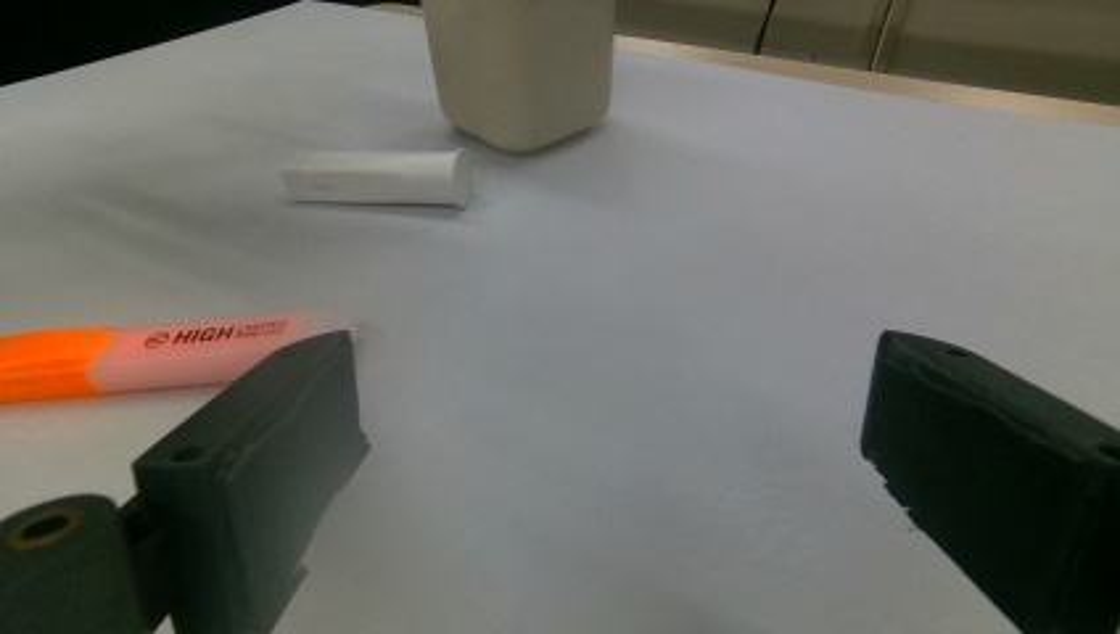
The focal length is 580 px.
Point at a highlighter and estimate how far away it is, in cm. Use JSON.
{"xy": [59, 363], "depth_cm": 18.5}
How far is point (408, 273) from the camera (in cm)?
24.0
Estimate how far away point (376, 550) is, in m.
0.151
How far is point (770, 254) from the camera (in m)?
0.240
